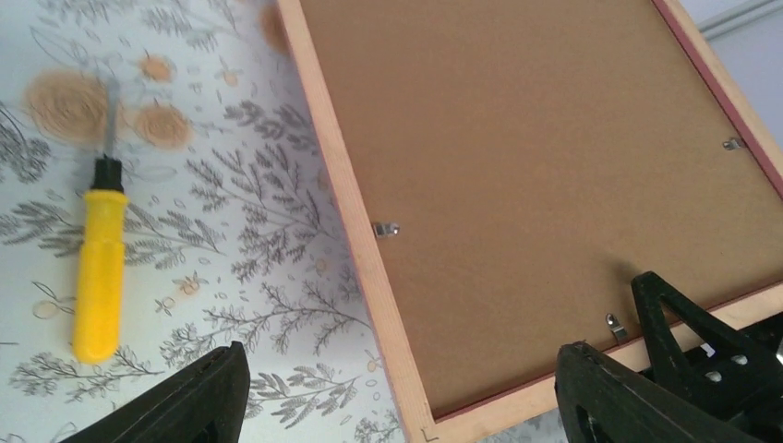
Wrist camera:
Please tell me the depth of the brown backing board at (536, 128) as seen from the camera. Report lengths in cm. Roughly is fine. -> Approximately 28 centimetres.
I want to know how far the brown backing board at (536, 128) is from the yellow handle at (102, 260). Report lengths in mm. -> Close to 269 millimetres.
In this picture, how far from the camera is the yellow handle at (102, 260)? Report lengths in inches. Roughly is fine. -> Roughly 7 inches from the viewpoint.
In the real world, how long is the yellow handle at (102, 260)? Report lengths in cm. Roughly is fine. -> It's 8 centimetres long.
